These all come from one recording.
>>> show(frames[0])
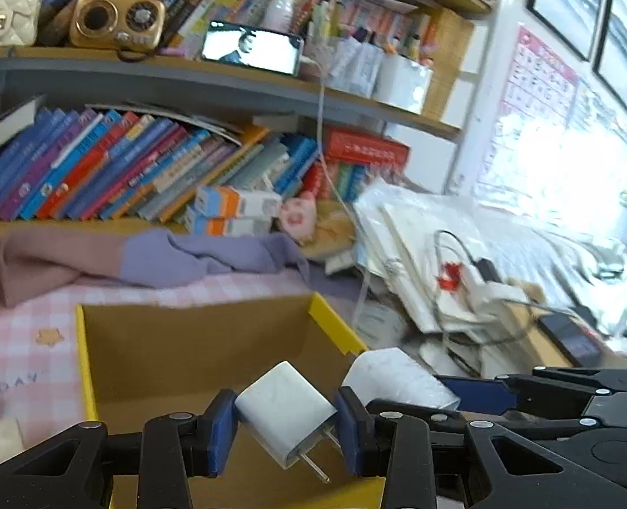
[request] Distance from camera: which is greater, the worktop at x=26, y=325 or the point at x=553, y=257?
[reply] the point at x=553, y=257
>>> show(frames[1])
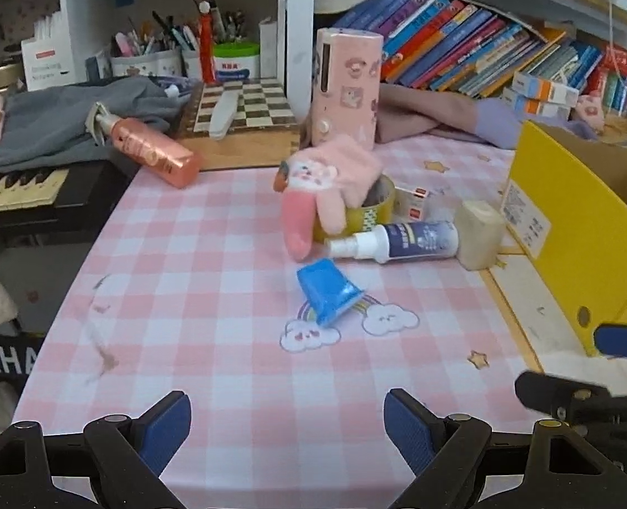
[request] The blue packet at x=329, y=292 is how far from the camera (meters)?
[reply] About 0.293 m.
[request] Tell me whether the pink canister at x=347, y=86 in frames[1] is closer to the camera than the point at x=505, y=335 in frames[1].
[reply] no
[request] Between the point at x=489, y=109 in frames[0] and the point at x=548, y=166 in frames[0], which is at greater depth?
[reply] Farther: the point at x=548, y=166 in frames[0]
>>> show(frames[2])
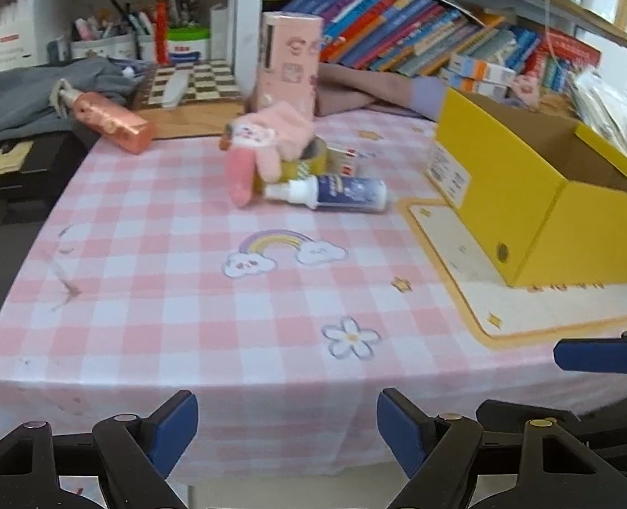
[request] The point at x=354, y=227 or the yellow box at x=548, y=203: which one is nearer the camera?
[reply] the yellow box at x=548, y=203
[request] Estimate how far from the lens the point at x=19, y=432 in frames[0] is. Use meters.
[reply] Roughly 0.234 m.
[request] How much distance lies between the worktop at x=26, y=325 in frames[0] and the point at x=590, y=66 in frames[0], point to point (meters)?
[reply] About 2.043 m.
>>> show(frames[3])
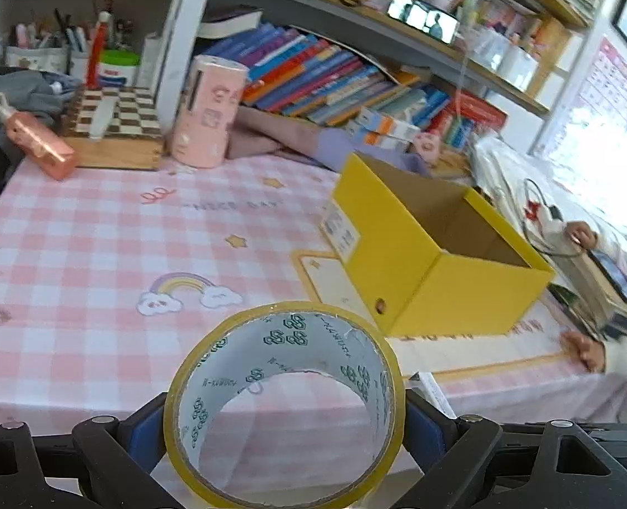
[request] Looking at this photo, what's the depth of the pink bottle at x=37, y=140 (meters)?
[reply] 0.417 m or so.
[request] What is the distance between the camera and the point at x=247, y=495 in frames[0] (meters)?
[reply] About 0.308 m from the camera.
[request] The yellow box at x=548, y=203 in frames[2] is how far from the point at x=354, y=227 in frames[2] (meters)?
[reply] Roughly 0.178 m.
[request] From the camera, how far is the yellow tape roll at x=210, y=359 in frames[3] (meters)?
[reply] It's roughly 0.135 m from the lens.
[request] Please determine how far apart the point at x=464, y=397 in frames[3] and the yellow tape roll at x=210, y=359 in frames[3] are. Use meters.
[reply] Close to 0.351 m.
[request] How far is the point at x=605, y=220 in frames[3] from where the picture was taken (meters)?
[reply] About 1.840 m.
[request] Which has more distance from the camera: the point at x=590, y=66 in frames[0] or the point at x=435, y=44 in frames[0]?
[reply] The point at x=590, y=66 in frames[0] is further away.
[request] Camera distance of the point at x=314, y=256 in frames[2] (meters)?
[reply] The camera is 0.345 m from the point at x=314, y=256 in frames[2].
